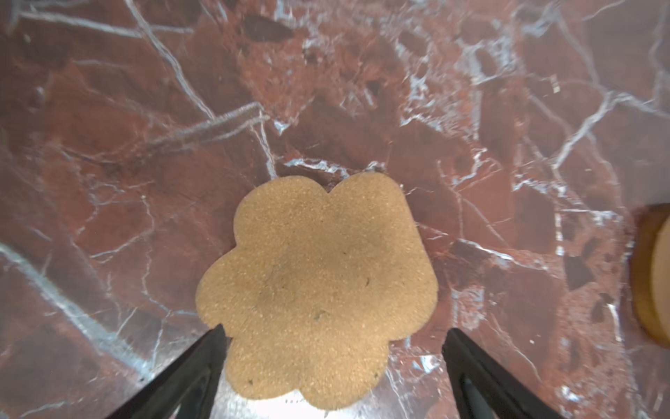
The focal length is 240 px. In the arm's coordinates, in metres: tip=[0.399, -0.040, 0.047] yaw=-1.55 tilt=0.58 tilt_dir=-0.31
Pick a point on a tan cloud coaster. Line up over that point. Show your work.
Tan cloud coaster: at (322, 287)
Where the gripper would land: (319, 316)
Error right in the image ≈ 0.001 m
Error up in the image ≈ 0.014 m
Image right, in the arm's axes = (cos(yaw), sin(yaw)) = (cos(-1.55), sin(-1.55)) = (0.021, -1.000)
Image up, in the arm's axes = (-sin(yaw), cos(yaw)) = (1.000, 0.021)
Move = error right × image right + error up × image up = 0.001 × (0.021, -1.000) + 0.014 × (1.000, 0.021) = (0.014, -0.001) m
Goal = tip + move = (0.399, -0.040) + (0.014, -0.001) = (0.413, -0.041) m
Length of the move = √(0.014² + (-0.001)²) = 0.014 m
Lined up before the move (within 0.02 m)? 0.014 < 0.02, so yes
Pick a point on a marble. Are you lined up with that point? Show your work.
Marble: at (503, 103)
Where the gripper would land: (319, 316)
Error right in the image ≈ 0.128 m
Error up in the image ≈ 0.122 m
Image right, in the arm's axes = (cos(yaw), sin(yaw)) = (cos(-1.55), sin(-1.55)) = (0.021, -1.000)
Image up, in the arm's axes = (-sin(yaw), cos(yaw)) = (1.000, 0.021)
Move = error right × image right + error up × image up = 0.128 × (0.021, -1.000) + 0.122 × (1.000, 0.021) = (0.125, -0.125) m
Goal = tip + move = (0.399, -0.040) + (0.125, -0.125) = (0.524, -0.165) m
Length of the move = √(0.125² + (-0.125)²) = 0.177 m
Lined up (within 0.02 m)? 0.177 ≥ 0.02, so no
